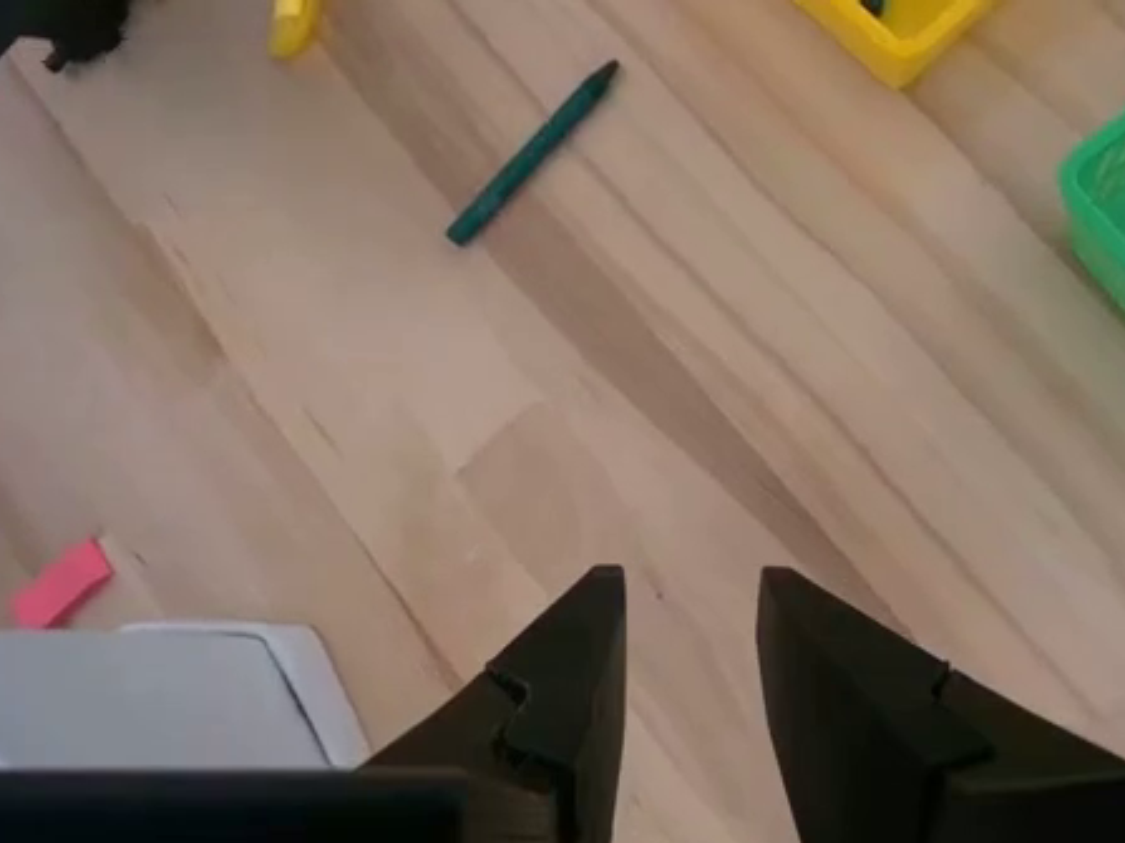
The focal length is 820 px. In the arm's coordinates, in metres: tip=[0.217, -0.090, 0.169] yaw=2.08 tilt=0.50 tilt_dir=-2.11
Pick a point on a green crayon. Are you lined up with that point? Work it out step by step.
Green crayon: at (534, 154)
Going straight down, the gripper lands at: (789, 546)
Error right in the image ≈ -0.090 m
Error up in the image ≈ 0.144 m
Image right, in the arm's axes = (cos(yaw), sin(yaw)) = (cos(2.08), sin(2.08)) = (-0.487, 0.873)
Image up, in the arm's axes = (-sin(yaw), cos(yaw)) = (-0.873, -0.487)
Move = error right × image right + error up × image up = -0.090 × (-0.487, 0.873) + 0.144 × (-0.873, -0.487) = (-0.082, -0.149) m
New position = tip + move = (0.217, -0.090) + (-0.082, -0.149) = (0.135, -0.239) m
Distance to move = √((-0.082)² + (-0.149)²) = 0.170 m
Lined up (within 0.02 m)? 0.170 ≥ 0.02, so no
